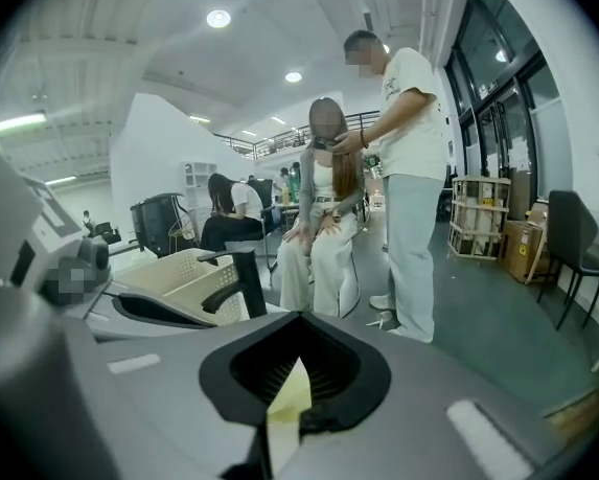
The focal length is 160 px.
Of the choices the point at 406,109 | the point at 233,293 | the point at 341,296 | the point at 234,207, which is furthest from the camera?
the point at 234,207

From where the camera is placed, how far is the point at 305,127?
5.551 m

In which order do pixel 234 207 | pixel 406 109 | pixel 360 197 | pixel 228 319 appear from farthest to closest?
pixel 234 207 → pixel 360 197 → pixel 406 109 → pixel 228 319

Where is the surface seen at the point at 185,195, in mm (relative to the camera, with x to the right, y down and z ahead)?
(-2592, -1005, 3077)

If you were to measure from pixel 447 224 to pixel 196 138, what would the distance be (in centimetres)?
608.6

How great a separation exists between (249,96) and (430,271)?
23.362 ft

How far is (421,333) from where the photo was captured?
57.2 cm

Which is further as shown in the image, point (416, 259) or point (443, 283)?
point (443, 283)

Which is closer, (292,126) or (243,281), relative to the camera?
(243,281)

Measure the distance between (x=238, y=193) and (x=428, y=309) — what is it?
1586 millimetres

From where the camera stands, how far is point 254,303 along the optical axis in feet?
0.961

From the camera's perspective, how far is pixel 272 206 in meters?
1.581

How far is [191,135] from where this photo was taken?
2.995 metres

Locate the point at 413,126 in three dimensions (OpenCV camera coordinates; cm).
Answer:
(43.9, -44.0, 44.4)

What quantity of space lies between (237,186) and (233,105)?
6179 millimetres

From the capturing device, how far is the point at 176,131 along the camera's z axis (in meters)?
2.632

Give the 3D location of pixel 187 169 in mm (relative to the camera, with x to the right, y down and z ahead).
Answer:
(-2604, -1607, 3049)

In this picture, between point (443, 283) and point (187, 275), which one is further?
point (443, 283)

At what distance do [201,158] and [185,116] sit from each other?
1154 millimetres

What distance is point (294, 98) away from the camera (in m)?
4.678

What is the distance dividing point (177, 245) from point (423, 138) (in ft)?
9.460

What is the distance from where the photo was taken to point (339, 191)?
0.882 meters

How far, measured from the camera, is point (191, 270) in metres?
0.440
